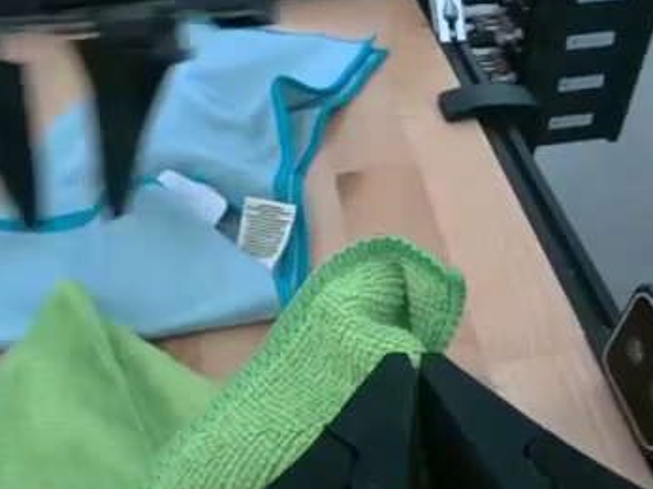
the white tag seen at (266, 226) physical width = 2.3 cm.
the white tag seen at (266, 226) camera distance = 28.6 cm.
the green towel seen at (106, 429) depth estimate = 22.9 cm.
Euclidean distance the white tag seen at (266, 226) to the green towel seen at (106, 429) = 11.2 cm.
